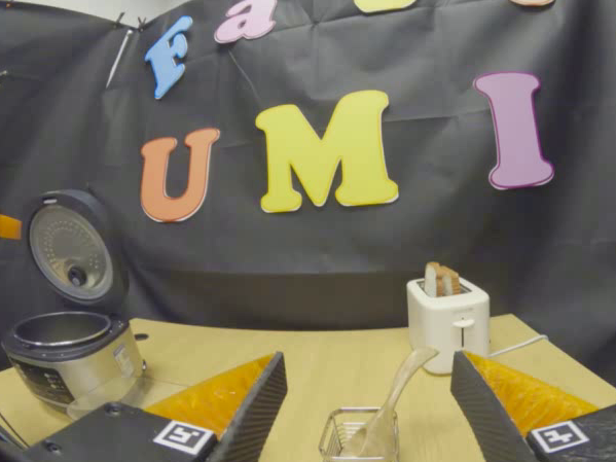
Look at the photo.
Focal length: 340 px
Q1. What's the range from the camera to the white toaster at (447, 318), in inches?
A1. 19.0 in

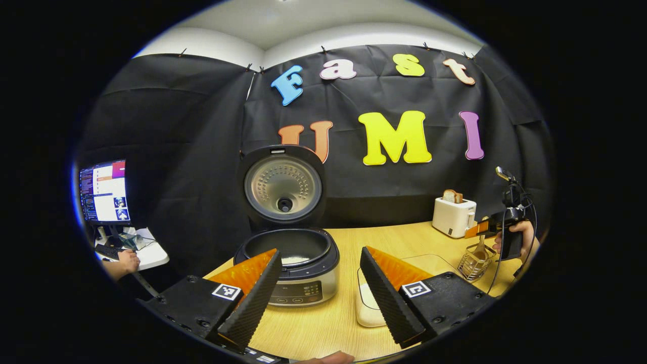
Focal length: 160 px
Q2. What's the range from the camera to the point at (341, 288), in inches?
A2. 12.1 in

